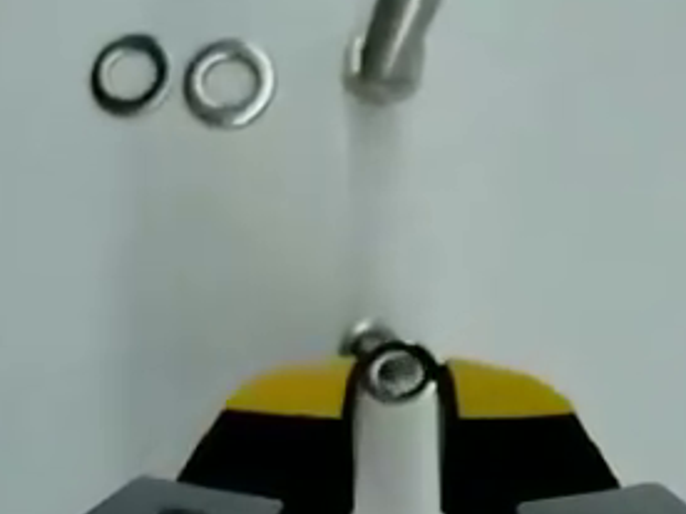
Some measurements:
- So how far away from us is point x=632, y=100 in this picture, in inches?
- Roughly 8.1 inches from the viewpoint.
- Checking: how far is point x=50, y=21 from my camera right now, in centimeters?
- 18.6 centimeters.
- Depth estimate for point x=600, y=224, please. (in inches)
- I'd say 7.9 inches.
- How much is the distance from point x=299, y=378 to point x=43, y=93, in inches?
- About 6.4 inches apart.
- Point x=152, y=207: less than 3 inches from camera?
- no
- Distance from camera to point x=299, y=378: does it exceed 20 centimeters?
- no
